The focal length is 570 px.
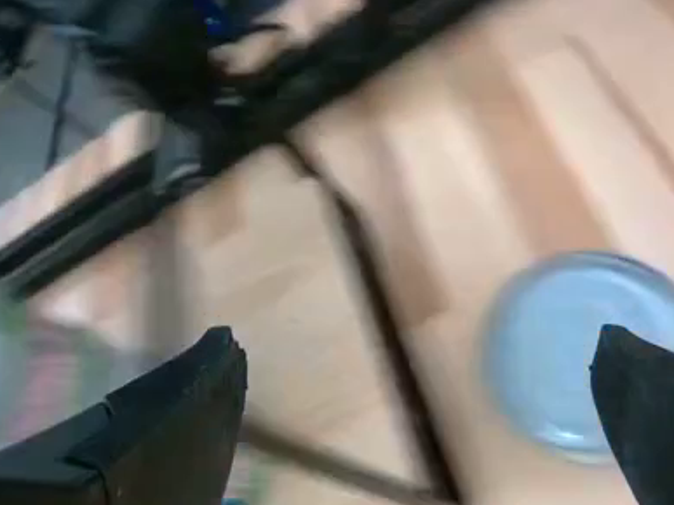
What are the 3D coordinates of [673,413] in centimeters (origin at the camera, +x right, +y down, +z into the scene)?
(4.8, 2.3, 7.8)

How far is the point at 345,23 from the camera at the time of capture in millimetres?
458

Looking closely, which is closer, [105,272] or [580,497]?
[580,497]

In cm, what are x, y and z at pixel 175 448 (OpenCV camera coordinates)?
(-2.1, 2.6, 7.5)

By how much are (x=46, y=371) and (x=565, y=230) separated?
24.7 cm

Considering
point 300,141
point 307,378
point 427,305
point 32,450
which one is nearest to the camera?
point 32,450

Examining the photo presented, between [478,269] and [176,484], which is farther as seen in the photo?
[478,269]

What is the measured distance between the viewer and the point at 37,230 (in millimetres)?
585

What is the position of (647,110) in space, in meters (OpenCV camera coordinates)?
(0.173, -0.079, 0.305)

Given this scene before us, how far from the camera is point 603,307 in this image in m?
0.230

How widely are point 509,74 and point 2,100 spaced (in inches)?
163.00

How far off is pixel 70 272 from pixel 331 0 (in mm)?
351

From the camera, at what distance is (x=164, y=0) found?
385 millimetres

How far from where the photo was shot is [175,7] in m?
0.390

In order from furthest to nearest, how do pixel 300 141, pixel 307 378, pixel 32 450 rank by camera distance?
pixel 300 141 → pixel 307 378 → pixel 32 450

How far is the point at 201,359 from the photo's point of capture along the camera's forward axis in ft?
0.299

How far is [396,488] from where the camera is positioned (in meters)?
0.222

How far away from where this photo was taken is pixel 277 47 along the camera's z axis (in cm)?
50.8

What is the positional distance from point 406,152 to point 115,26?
0.212 metres

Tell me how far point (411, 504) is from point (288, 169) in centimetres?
28.6

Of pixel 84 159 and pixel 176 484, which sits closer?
pixel 176 484

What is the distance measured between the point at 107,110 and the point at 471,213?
282.7cm

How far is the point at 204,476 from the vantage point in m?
0.085
